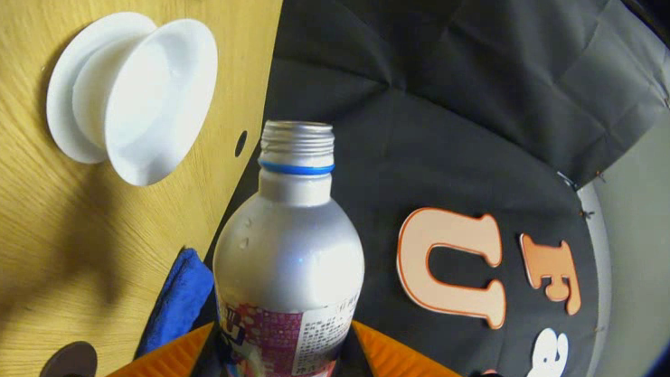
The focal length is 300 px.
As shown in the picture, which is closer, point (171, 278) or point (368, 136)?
point (171, 278)

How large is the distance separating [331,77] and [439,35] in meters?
0.37

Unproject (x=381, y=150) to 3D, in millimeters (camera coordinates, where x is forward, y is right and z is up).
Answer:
(785, 128, 117)

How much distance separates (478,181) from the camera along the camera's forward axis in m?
0.81

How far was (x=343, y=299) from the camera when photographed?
98 mm

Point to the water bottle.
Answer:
(287,266)

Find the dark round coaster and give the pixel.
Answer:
(68, 363)

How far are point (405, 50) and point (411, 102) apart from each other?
194 millimetres

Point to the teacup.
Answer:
(147, 99)

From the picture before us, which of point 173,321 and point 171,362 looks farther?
point 173,321

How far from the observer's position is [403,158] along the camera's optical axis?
0.79 m

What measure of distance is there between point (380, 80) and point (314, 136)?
856 mm

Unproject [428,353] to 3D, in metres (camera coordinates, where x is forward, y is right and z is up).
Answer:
(0.457, 0.198, -0.351)

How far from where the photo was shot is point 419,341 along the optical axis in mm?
473

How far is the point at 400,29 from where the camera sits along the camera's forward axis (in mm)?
670

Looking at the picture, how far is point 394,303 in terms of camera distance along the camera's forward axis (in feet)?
1.72

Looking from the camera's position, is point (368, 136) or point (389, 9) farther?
point (368, 136)

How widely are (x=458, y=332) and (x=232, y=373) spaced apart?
54.5 centimetres

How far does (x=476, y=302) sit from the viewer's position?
549mm

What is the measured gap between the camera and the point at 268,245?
0.09 metres
